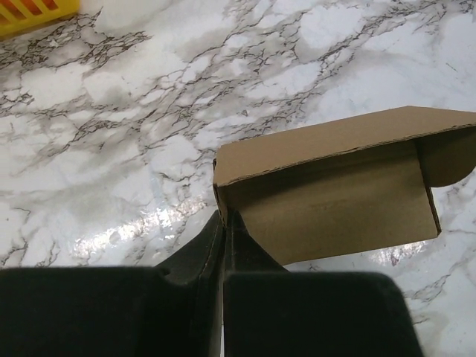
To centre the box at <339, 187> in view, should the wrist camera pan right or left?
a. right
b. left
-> a
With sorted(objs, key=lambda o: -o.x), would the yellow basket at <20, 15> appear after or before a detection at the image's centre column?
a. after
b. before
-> a
